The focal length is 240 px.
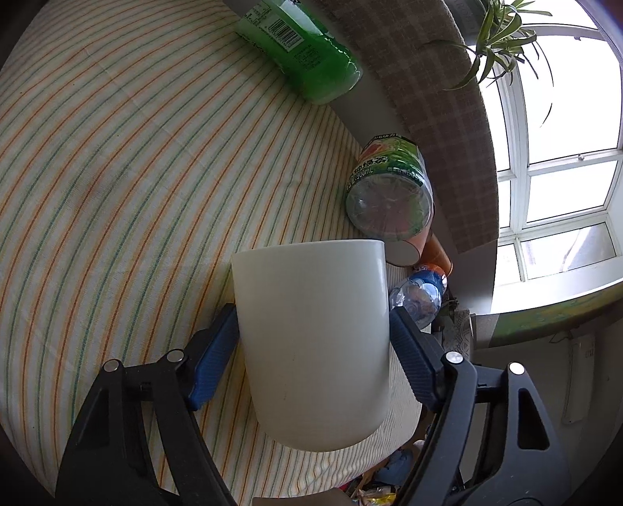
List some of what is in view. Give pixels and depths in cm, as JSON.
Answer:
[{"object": "plain white cup", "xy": [315, 338], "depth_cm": 7.9}, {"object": "striped tablecloth", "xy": [116, 164], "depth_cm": 7.9}]

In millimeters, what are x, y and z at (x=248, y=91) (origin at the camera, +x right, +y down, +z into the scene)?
(-49, -119, 151)

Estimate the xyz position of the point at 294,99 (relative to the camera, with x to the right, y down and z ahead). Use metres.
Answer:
(-0.017, -0.142, 0.198)

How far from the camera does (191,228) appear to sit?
0.111 meters

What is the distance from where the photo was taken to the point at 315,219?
7.67 inches

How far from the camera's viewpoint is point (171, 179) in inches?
4.08

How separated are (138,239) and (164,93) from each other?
0.087 meters

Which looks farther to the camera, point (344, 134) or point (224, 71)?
point (344, 134)

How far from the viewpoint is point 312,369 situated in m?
0.079

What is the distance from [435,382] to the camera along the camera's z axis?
6.4cm

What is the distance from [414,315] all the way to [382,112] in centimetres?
27.6

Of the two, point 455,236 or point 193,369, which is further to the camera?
point 455,236

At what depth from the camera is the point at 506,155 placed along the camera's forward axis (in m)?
1.005

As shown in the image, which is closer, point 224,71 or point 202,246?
point 202,246

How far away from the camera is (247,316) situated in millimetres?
92

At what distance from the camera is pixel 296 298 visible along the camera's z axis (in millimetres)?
81

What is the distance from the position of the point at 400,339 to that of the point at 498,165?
5.217ft
